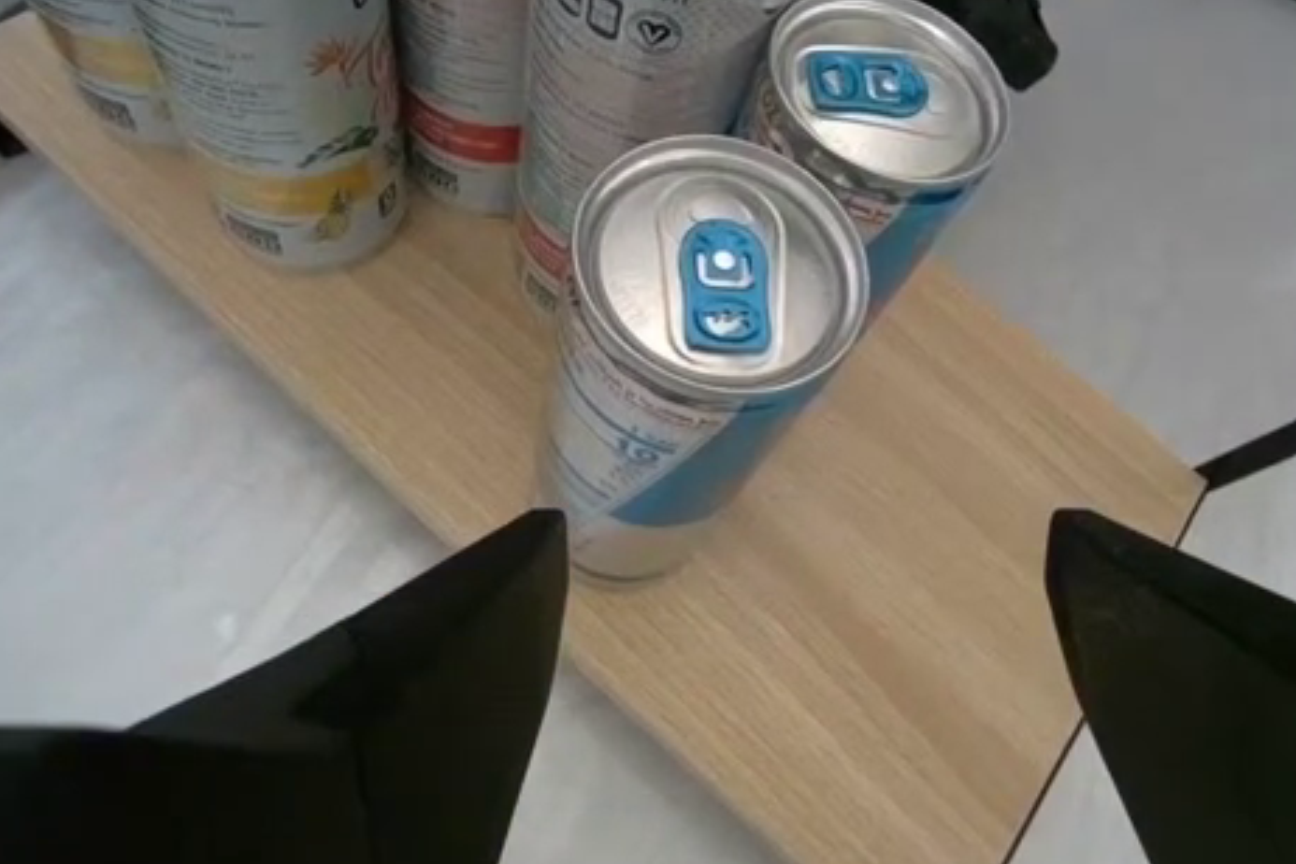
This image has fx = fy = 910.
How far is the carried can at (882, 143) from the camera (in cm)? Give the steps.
True size ≈ 4.8 cm
Edge pixels: (769, 55), (964, 207)
Size in pixels = √((964 − 769)² + (207 − 55)²) = 247 px
Distance from the camera = focal length × true size / size in pixels = 910 × 4.8 / 247 = 17.7 cm
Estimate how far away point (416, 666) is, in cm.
6.7
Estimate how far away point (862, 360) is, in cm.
31.6
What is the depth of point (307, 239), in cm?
26.1
